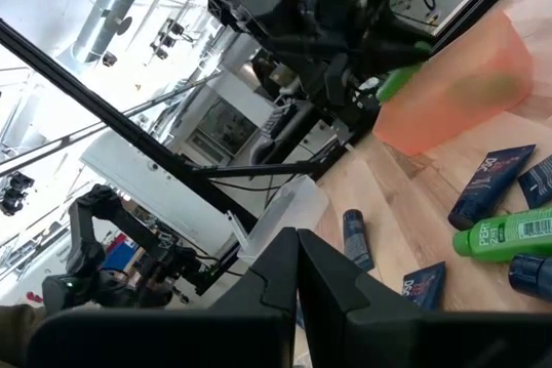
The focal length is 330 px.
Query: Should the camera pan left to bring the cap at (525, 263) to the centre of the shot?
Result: No.
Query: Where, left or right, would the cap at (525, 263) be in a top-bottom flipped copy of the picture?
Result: Right.
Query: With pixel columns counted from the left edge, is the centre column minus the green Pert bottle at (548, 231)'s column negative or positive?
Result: Negative.
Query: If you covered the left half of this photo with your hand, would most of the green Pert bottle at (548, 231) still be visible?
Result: Yes.
